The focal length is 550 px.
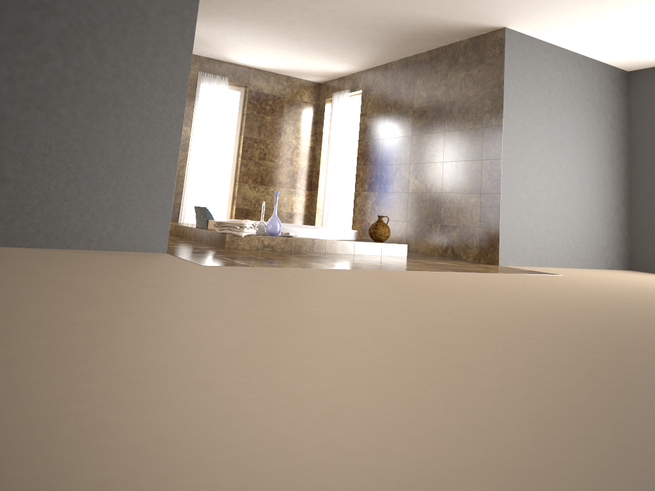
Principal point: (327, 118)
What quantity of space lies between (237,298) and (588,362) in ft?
4.05

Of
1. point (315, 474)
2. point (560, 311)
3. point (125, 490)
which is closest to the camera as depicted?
point (125, 490)

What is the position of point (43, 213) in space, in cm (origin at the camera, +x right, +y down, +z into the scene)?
(-176, 59, 344)

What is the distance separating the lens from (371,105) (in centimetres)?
782

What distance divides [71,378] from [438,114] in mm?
5894

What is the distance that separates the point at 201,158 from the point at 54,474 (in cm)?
738

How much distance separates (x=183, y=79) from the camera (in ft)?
13.1

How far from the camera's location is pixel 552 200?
6.06 meters

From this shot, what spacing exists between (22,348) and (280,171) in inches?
291

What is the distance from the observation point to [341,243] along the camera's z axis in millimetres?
5290

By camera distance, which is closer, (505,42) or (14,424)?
(14,424)

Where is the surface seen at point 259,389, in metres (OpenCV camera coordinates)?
(-0.13, 0.53, 1.07)

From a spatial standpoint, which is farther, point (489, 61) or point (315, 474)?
point (489, 61)

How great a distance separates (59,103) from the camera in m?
3.55

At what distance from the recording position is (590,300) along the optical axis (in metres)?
3.12

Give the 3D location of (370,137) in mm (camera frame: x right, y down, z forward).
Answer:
(603, 262, 7726)

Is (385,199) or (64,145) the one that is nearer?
(64,145)

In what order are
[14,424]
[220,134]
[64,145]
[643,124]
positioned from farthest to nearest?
[220,134] > [643,124] > [64,145] > [14,424]

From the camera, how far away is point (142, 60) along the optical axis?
3859 millimetres

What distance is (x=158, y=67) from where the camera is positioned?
154 inches

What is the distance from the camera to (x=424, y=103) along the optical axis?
687 cm

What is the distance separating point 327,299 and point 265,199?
6.19 m

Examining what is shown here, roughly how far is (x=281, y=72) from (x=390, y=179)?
2.63 m
